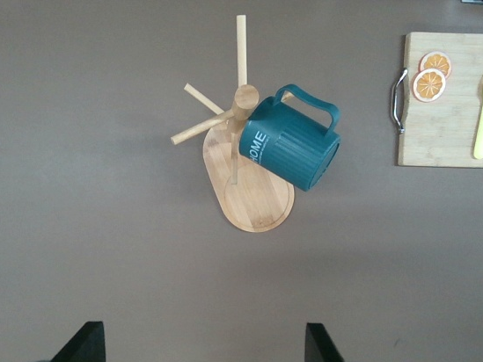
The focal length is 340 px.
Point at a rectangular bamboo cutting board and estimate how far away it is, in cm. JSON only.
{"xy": [437, 138], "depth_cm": 62.6}
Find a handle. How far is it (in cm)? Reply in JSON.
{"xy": [404, 72], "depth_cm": 61.7}
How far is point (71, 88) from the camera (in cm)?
60.3
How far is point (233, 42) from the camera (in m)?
0.61
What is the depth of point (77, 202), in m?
0.62
